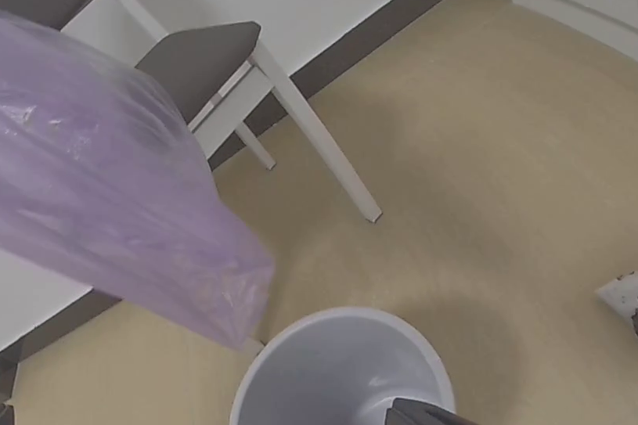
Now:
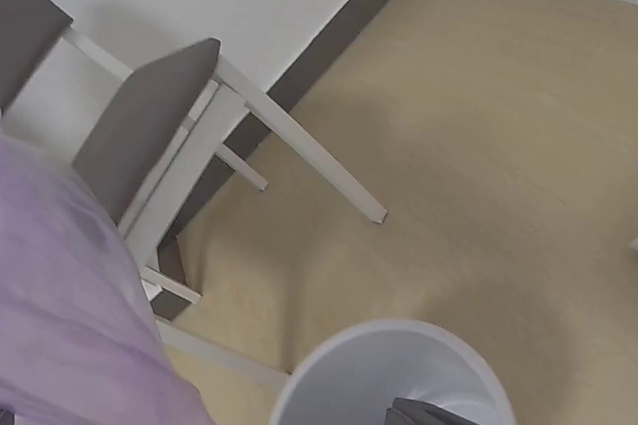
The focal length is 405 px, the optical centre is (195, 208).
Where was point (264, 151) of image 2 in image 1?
[277, 132]
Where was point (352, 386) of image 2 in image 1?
[321, 362]
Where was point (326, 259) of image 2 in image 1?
[316, 245]
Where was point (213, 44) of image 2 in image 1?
[254, 28]
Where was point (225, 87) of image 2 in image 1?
[257, 69]
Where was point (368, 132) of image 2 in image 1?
[379, 134]
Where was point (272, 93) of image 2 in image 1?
[295, 78]
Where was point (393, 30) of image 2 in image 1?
[423, 41]
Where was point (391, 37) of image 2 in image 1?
[420, 48]
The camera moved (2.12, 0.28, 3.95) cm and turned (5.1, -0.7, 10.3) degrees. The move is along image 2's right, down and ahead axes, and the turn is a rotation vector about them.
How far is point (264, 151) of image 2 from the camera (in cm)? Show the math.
Match in image 1: (277, 132)
Lens distortion: small
Without the rotation = (277, 132) rotated by (-5.1, 0.7, -10.3) degrees = (269, 155)
Disparity in x = 269 − 264 = 5 px, too small to triangulate
Depth by eye ≈ 110.1 cm
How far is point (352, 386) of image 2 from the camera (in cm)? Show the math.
Match in image 1: (321, 362)
Lens distortion: too large to triangulate
Depth by eye ≈ 39.3 cm
